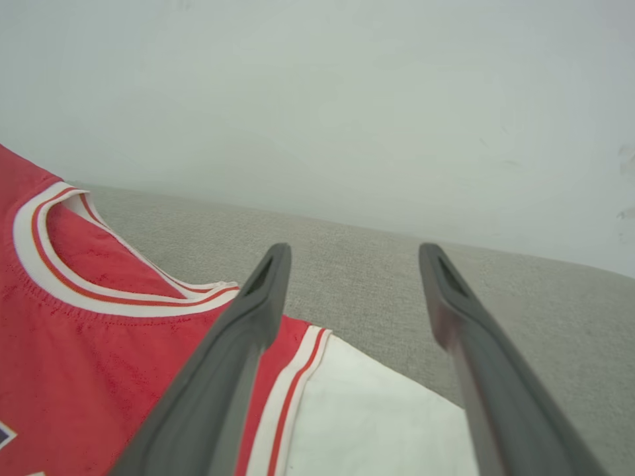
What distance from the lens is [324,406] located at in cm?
20.1

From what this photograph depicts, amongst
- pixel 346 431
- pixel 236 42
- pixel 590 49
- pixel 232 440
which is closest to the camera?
pixel 232 440

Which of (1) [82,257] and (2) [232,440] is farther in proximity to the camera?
(1) [82,257]

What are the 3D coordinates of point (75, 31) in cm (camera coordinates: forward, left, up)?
(60.3, 44.1, 37.7)

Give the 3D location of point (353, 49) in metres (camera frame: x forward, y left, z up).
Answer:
(0.477, -0.054, 0.285)

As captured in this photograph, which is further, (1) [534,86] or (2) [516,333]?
(1) [534,86]

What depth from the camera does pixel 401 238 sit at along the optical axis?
15.74 inches

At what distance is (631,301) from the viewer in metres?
0.305

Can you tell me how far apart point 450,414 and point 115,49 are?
2.457 feet

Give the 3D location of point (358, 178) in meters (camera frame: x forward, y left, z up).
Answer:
(0.569, -0.074, 0.107)

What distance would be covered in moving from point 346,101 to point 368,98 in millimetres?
36

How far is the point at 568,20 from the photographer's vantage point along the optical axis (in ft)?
1.241

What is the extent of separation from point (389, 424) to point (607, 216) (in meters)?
0.532

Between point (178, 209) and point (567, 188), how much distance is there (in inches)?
22.91

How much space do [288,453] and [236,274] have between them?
6.62 inches

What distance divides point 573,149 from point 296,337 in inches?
19.59

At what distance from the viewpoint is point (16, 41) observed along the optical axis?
0.651m

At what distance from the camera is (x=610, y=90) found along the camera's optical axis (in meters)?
0.396

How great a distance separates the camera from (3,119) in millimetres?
762

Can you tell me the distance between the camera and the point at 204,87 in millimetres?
577

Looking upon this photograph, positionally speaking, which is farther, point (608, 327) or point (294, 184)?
point (294, 184)

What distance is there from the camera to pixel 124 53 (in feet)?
1.946

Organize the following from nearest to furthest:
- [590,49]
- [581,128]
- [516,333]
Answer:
[516,333] → [590,49] → [581,128]
